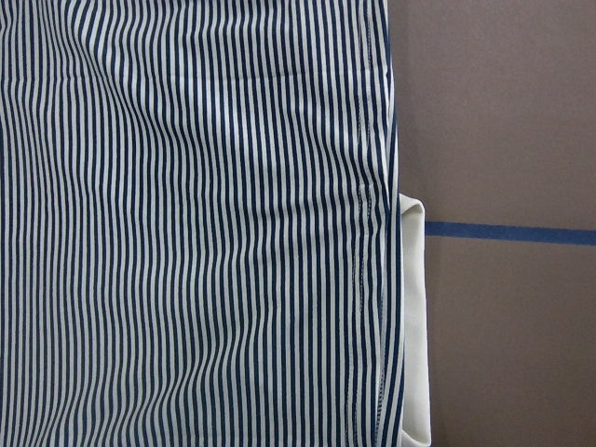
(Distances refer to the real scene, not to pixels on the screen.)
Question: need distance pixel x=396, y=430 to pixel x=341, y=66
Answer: About 246 mm.

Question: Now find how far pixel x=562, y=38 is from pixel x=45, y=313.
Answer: About 421 mm.

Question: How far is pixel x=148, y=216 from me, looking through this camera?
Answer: About 315 mm.

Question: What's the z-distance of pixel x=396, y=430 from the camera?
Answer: About 279 mm.

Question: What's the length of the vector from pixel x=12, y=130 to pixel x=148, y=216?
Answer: About 132 mm.

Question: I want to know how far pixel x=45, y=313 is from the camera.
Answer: About 324 mm.

